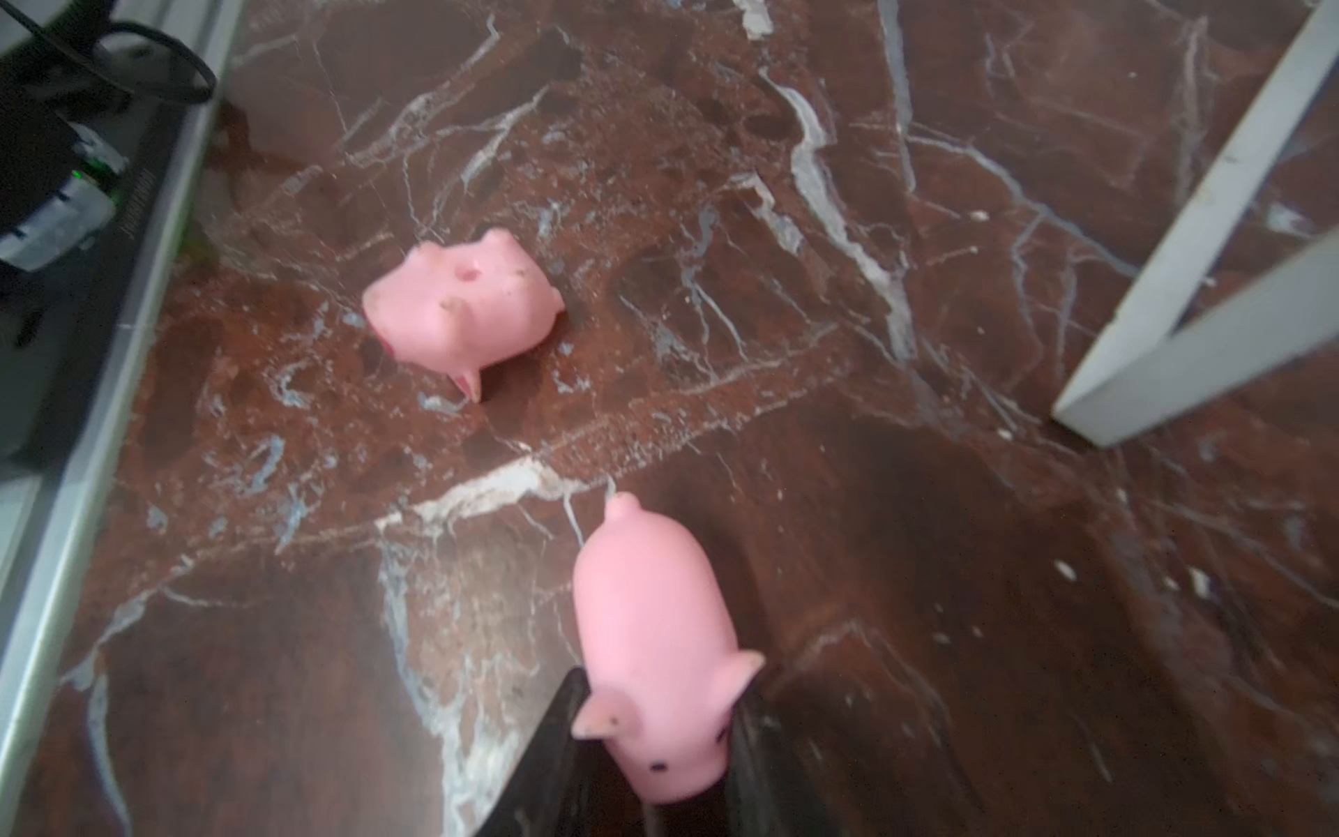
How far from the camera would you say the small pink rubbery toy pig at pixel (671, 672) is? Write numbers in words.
eight centimetres
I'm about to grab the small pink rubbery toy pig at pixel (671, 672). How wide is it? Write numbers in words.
three centimetres
